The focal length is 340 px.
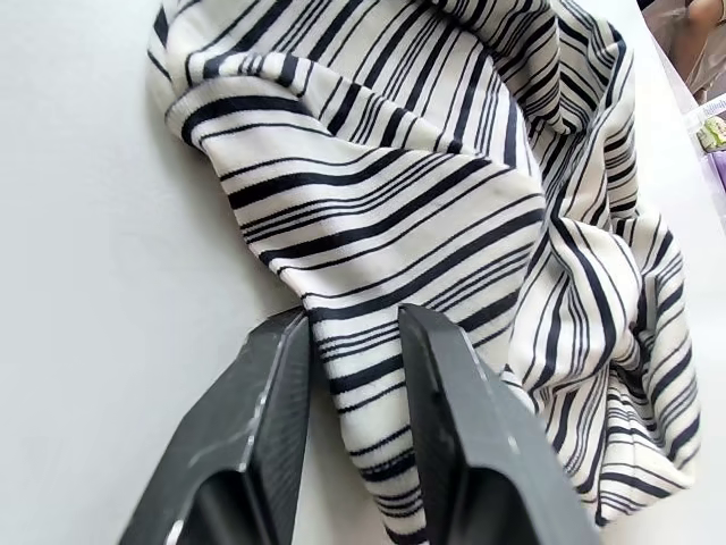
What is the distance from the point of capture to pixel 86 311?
0.08m

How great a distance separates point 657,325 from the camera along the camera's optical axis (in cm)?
15.0

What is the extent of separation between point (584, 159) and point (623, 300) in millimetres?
65

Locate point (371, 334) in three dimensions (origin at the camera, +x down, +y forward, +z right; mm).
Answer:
(11, 93, 3)

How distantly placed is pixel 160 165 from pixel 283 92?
3.9 cm

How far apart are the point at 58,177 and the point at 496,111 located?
146 mm

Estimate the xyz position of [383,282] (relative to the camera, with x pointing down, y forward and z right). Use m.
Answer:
(-0.003, 0.099, 0.006)

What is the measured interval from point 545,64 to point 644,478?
0.563 feet

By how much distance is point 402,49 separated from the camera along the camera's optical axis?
131mm

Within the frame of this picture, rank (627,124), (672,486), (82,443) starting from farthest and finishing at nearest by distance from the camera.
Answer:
(627,124), (672,486), (82,443)

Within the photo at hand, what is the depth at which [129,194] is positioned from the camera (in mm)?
87

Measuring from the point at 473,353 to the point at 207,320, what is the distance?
6.6cm

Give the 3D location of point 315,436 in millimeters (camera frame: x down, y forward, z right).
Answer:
(39, 94, -12)

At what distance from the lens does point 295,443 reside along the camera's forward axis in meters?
0.07

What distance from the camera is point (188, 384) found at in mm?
84

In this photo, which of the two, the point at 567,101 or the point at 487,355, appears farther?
the point at 567,101

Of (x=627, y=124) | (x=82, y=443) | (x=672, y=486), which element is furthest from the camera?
(x=627, y=124)

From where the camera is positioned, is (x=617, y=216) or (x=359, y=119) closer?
(x=359, y=119)

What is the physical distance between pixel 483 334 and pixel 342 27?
113mm

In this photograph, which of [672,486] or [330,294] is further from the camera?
[672,486]

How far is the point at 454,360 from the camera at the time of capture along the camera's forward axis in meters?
0.07

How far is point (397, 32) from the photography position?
13.1 cm

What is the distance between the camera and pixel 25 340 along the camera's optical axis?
73 millimetres
